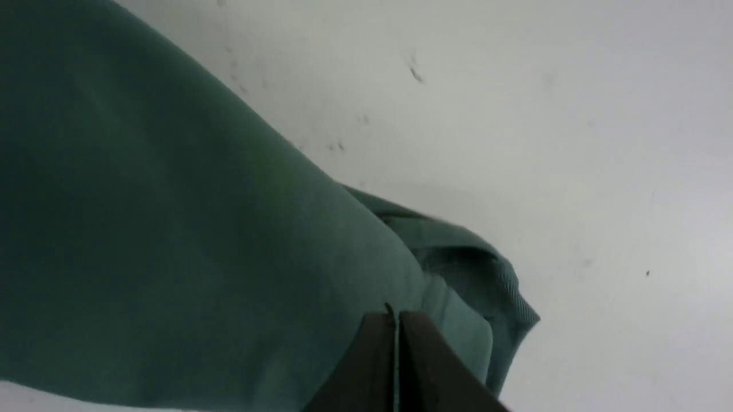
The Euclidean distance from the cuff at (x=492, y=286) to point (x=383, y=92) measures 96 mm.
Going straight from point (x=580, y=248) to point (x=673, y=308) covers 44 mm.
The distance from the camera to the cuff at (x=492, y=286) is 223 mm.
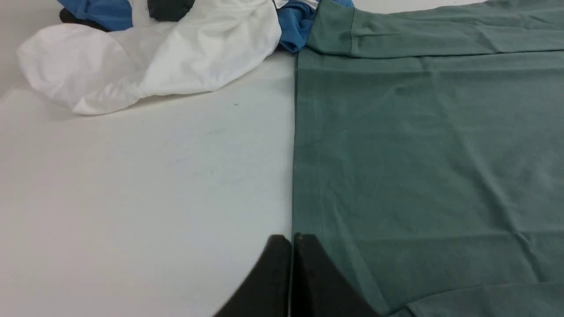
The Euclidean distance from the hem at (x=296, y=154) to point (x=75, y=278) measures 189 mm.
Going straight from point (x=483, y=39) to point (x=295, y=12) covers 227 mm.
The distance from the camera to the hem at (x=296, y=154) is 346 mm.
